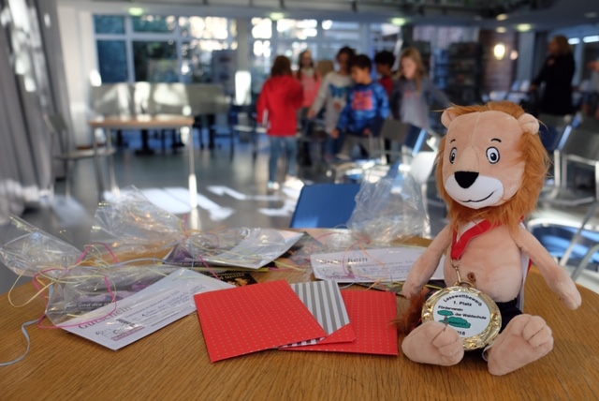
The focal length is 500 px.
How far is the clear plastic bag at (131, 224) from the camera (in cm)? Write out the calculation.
Edges: (90, 229), (183, 229)
Real span: about 23.3 cm
Span in pixels = 183 - 90 = 93 px
Distance = focal length * real span / span in pixels = 500 * 23.3 / 93 = 125.3 cm
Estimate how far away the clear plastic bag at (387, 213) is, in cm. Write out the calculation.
Edges: (348, 222), (427, 221)
Real span: about 21.2 cm
Span in pixels = sqrt((427 - 348)^2 + (222 - 221)^2) = 79 px
Distance = focal length * real span / span in pixels = 500 * 21.2 / 79 = 134.2 cm
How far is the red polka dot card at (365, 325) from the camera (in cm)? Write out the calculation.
Edges: (281, 348), (398, 354)
Real span: about 20.6 cm
Span in pixels = sqrt((398 - 281)^2 + (354 - 348)^2) = 117 px
Distance = focal length * real span / span in pixels = 500 * 20.6 / 117 = 88.0 cm
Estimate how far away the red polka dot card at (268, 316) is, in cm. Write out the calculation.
Edges: (205, 344), (316, 319)
Real span: about 20.2 cm
Span in pixels = sqrt((316 - 205)^2 + (344 - 319)^2) = 114 px
Distance = focal length * real span / span in pixels = 500 * 20.2 / 114 = 88.6 cm
